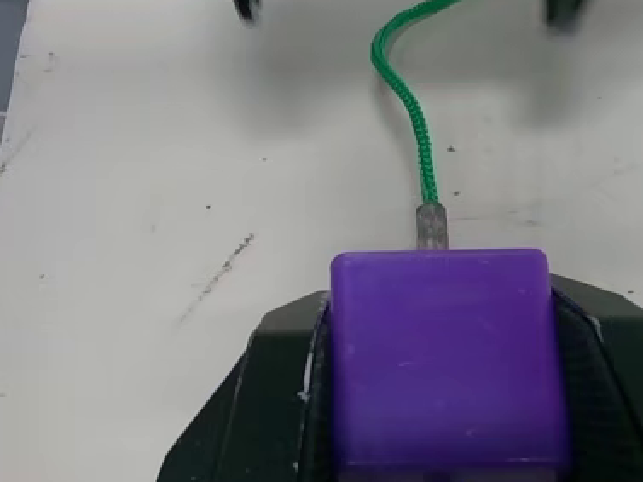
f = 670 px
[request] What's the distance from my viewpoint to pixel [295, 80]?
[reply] Depth: 14.0 centimeters.
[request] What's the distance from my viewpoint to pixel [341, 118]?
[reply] Depth: 13.5 centimeters.
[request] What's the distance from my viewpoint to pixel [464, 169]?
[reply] Depth: 12.7 centimeters.
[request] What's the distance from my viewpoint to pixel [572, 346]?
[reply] Depth: 7.7 centimeters.
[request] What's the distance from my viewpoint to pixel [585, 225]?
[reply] Depth: 12.0 centimeters.
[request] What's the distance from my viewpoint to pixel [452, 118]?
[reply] Depth: 13.3 centimeters.
